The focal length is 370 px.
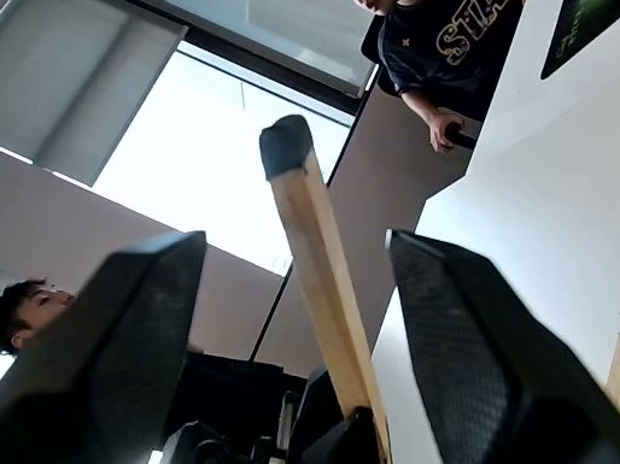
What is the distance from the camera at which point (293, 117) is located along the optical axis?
0.324 ft

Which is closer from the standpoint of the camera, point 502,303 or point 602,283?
point 502,303

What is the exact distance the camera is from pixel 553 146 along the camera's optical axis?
1.582 feet

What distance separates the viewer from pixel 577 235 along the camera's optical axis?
37.3 centimetres

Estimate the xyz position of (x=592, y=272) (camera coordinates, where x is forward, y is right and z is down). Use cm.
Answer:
(33.5, 24.5, 3.6)

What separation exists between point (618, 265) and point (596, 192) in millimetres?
94

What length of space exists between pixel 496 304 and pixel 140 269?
0.065 m

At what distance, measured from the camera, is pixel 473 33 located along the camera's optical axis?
3.346 ft

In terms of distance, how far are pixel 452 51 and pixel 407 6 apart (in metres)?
0.179

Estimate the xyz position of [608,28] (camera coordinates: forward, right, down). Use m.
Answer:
(0.483, 0.381, -0.261)

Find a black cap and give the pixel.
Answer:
(288, 146)

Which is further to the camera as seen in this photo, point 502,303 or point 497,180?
point 497,180

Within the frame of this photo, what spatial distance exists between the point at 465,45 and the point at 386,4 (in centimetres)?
24.3

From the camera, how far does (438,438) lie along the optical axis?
7.8 centimetres

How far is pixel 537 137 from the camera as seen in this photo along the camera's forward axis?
1.742 ft

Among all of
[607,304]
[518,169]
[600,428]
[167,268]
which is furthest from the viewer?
[518,169]

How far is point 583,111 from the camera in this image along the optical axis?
45.3 cm

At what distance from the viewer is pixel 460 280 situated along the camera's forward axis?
70mm
